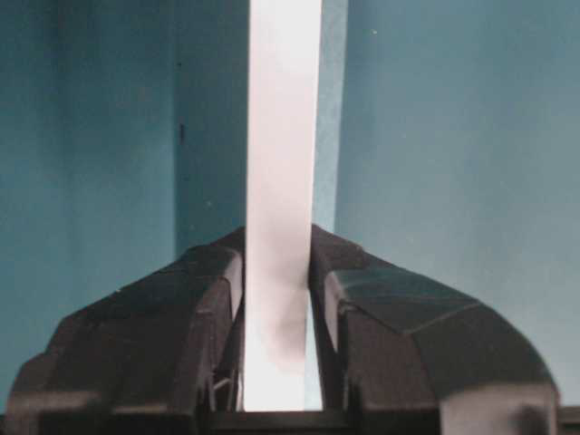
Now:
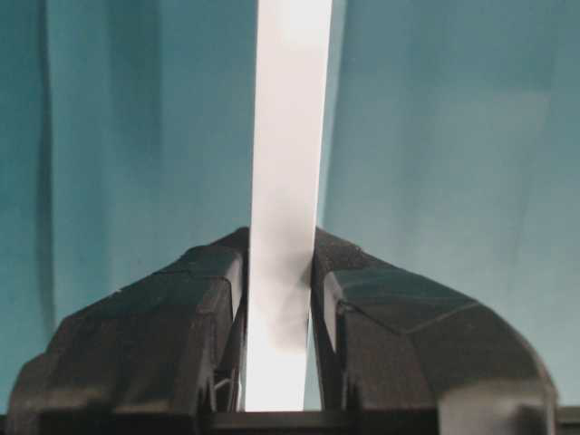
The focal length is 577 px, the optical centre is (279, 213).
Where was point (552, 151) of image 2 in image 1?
out of view
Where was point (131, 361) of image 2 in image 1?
on the gripper
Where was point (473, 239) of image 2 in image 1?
out of view
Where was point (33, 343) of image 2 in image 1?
out of view
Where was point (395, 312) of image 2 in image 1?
on the gripper
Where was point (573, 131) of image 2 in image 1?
out of view
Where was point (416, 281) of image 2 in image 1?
on the gripper
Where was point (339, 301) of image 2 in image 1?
on the gripper
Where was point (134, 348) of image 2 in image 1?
on the gripper
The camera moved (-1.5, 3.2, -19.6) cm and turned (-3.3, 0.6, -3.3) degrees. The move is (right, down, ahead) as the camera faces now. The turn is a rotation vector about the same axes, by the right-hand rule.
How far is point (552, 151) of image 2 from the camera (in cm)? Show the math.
In image 1: out of view, so can't triangulate
Depth ≈ 39.7 cm
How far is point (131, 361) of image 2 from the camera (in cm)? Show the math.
In image 1: it moves with the camera, so can't triangulate
Depth ≈ 7.1 cm
